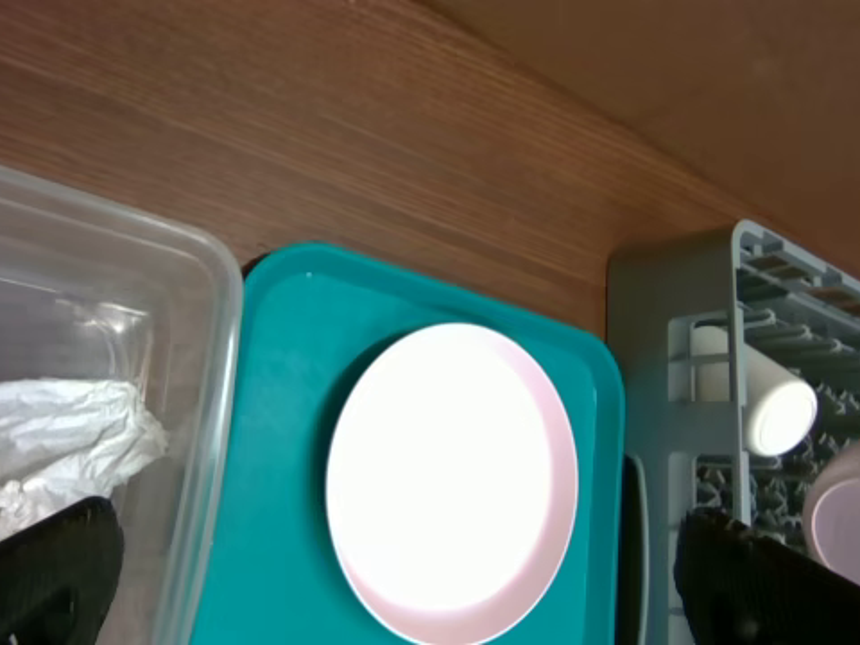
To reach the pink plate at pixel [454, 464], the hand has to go right.
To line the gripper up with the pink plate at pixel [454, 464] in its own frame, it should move 3.3 cm to the right and 16.9 cm down.
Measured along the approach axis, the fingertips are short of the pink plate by 22.1 cm.
